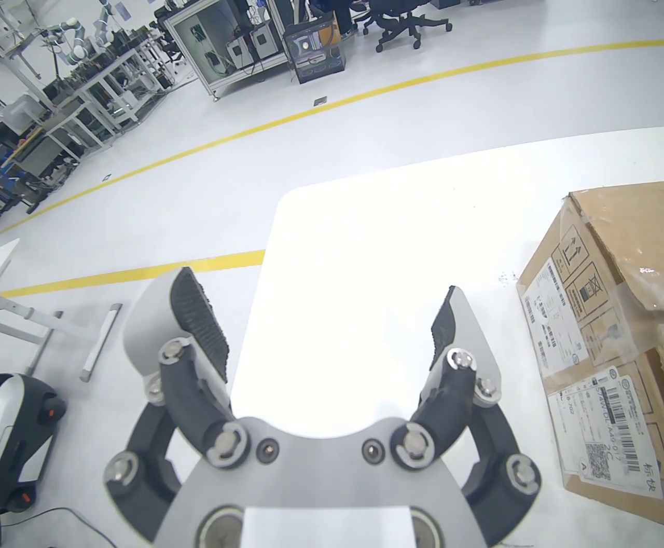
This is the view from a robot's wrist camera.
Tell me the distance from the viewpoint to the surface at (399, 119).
162 centimeters
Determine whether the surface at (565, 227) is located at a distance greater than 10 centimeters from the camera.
Yes
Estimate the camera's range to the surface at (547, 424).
25 centimeters
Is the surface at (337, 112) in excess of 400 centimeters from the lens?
No
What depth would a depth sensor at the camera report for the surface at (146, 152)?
277 centimeters
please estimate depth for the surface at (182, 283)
10 centimeters
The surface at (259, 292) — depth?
47 centimeters
